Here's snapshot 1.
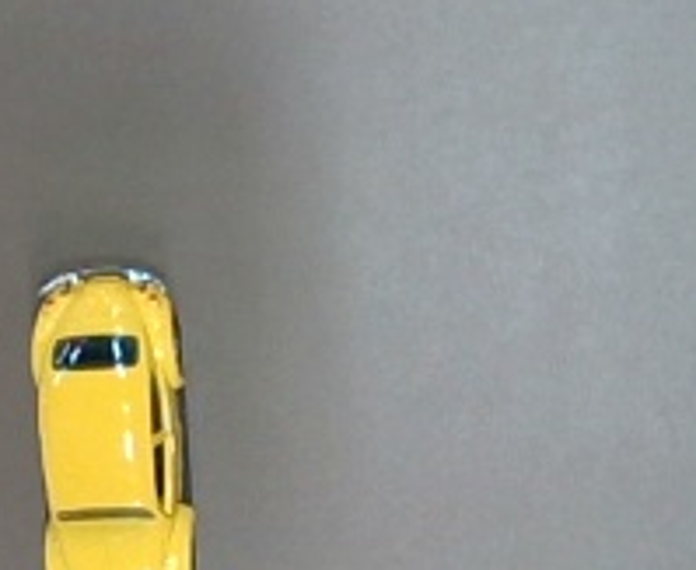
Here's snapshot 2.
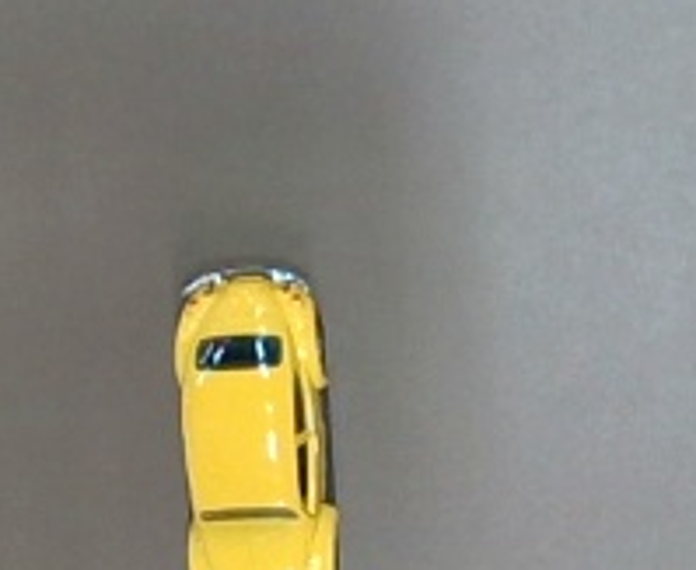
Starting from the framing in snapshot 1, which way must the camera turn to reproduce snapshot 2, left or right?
Left
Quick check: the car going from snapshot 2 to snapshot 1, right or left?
Left
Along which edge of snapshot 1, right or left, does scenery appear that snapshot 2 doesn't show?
Right
